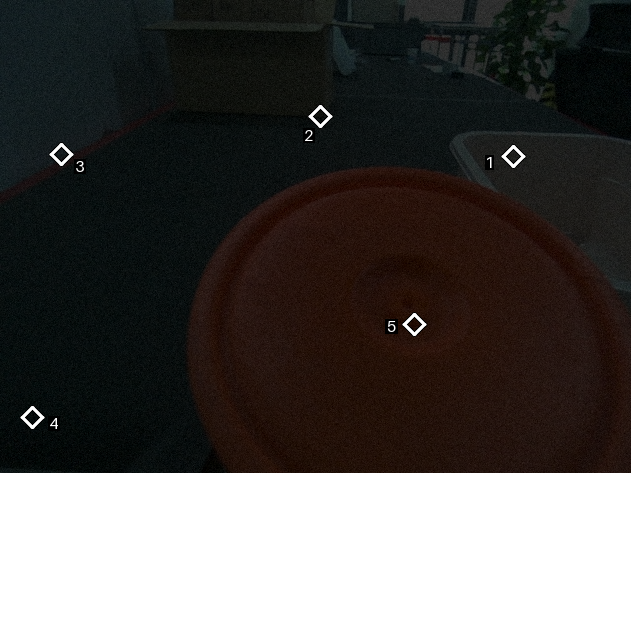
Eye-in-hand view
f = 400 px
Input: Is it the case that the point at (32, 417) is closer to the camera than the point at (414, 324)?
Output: no
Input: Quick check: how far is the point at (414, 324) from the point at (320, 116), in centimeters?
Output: 118.4
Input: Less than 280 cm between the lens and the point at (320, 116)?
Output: yes
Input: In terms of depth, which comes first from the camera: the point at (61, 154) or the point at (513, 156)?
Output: point at (513, 156)
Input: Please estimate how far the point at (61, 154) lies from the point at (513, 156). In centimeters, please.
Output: 90.3
